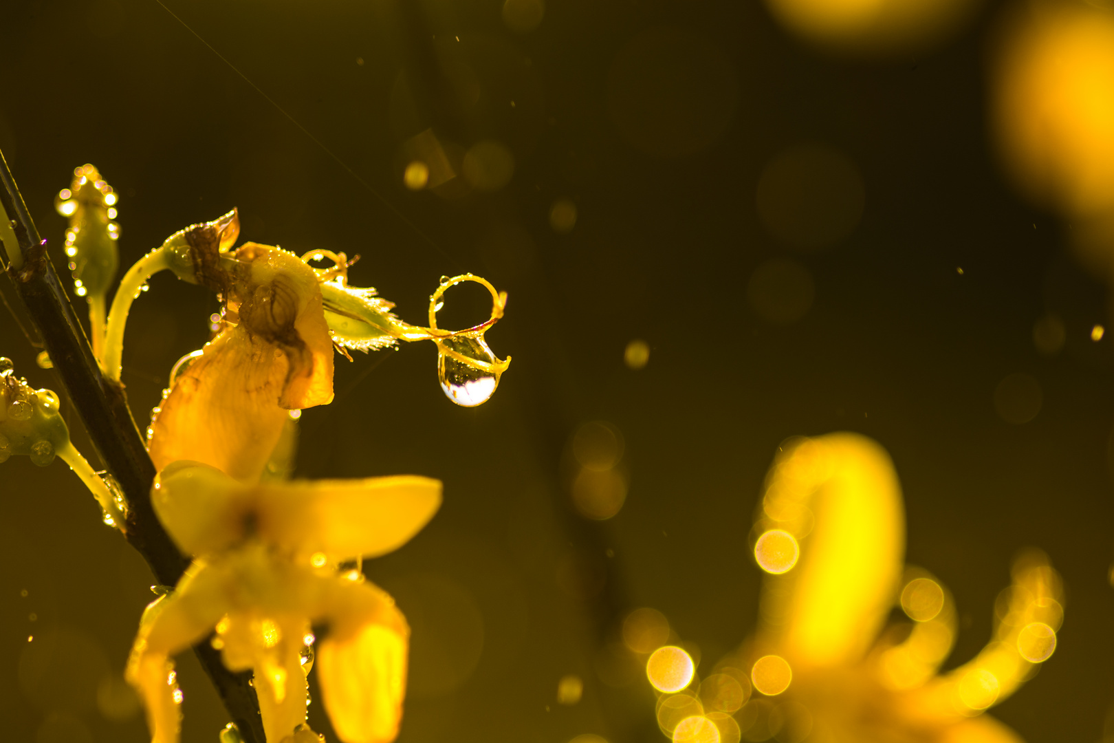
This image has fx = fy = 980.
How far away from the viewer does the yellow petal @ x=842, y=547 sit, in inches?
3 inches

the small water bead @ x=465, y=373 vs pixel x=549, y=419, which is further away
Pixel x=549, y=419

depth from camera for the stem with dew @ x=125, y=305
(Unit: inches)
2 inches

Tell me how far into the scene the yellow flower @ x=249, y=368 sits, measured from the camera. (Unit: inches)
2 inches

